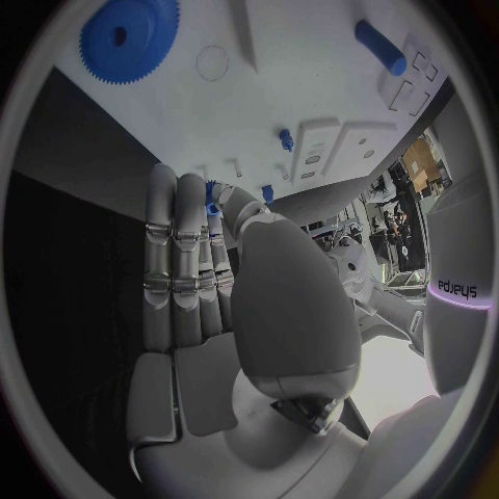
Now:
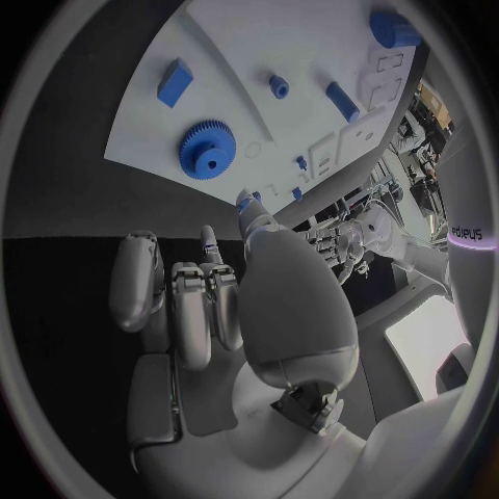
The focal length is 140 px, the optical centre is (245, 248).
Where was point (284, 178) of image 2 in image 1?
[255, 158]
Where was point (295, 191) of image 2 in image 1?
[266, 190]
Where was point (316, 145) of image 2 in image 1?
[312, 123]
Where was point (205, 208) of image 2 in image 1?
[128, 162]
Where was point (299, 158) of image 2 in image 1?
[285, 132]
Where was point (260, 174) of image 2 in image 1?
[219, 127]
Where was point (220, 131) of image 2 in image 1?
out of view
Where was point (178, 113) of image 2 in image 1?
out of view
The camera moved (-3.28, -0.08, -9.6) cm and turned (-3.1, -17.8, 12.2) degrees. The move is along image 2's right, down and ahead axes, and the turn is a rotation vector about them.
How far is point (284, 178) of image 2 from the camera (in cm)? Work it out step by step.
In image 1: (255, 158)
Lens distortion: too large to triangulate
Depth ~ 25.1 cm
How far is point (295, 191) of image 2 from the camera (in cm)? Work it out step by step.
In image 1: (266, 190)
Lens distortion: too large to triangulate
Depth ~ 30.7 cm
